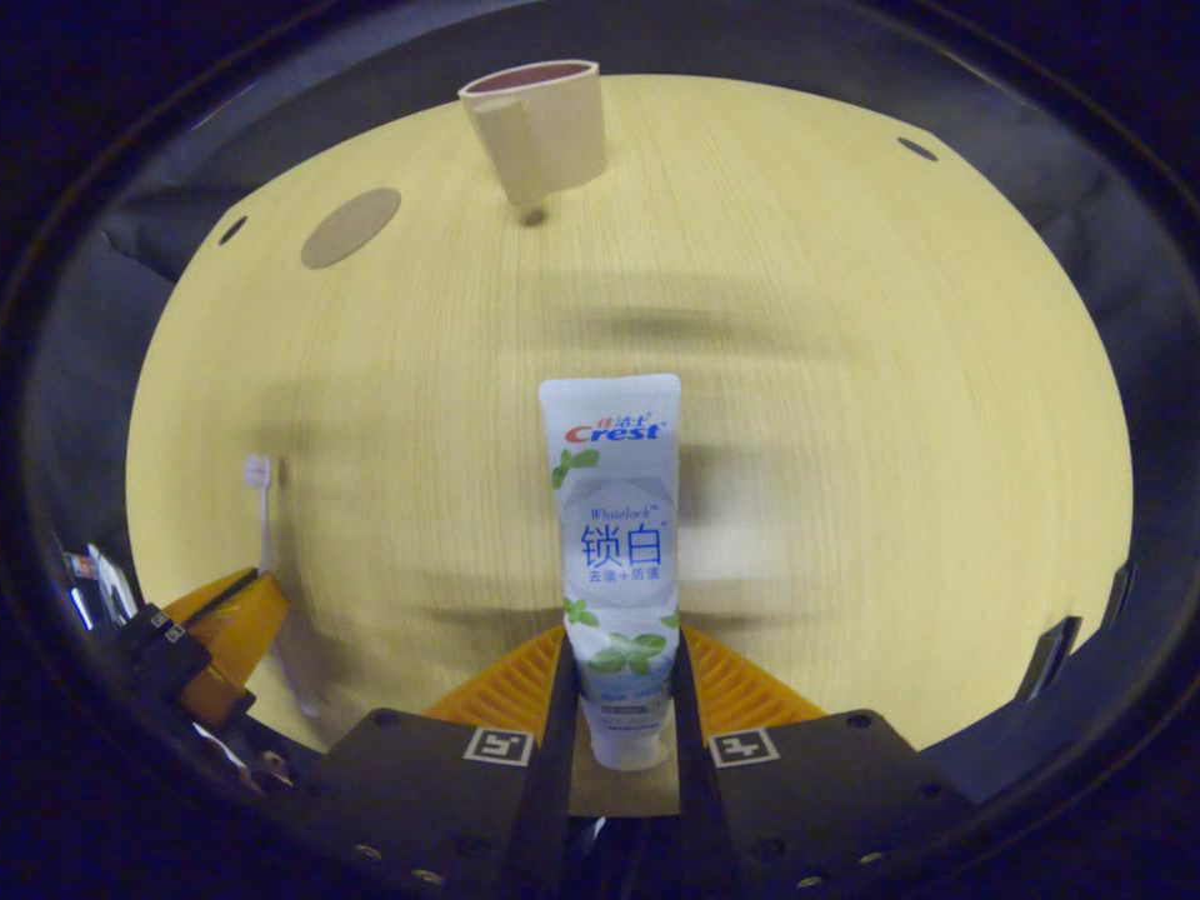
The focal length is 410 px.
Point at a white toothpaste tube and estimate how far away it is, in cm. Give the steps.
Location: (614, 538)
Opposite edges: (563, 573), (678, 573)
Size in the image = 678 - 563 = 115 px
Actual size ≈ 3.2 cm
Distance = focal length × actual size / size in the image = 410 × 3.2 / 115 = 11.4 cm
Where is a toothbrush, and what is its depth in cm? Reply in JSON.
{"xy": [259, 473], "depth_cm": 15.6}
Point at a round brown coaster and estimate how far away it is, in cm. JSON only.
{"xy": [351, 226], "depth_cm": 17.9}
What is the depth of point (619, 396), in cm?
11.1
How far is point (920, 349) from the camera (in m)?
0.151
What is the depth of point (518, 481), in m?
0.151
